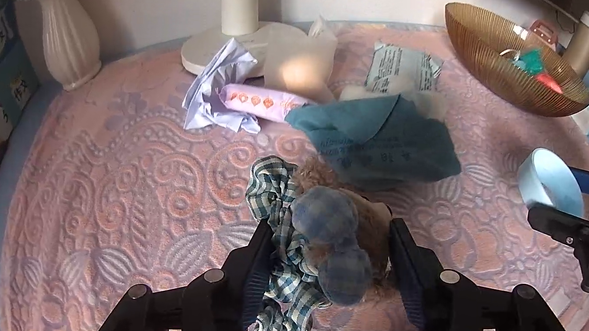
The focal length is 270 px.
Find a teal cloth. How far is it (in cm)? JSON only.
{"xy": [377, 144], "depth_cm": 17.7}
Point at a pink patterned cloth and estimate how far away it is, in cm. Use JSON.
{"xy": [122, 198], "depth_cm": 15.6}
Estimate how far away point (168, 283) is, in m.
0.13
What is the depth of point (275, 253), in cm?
9.9
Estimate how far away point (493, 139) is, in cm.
25.3
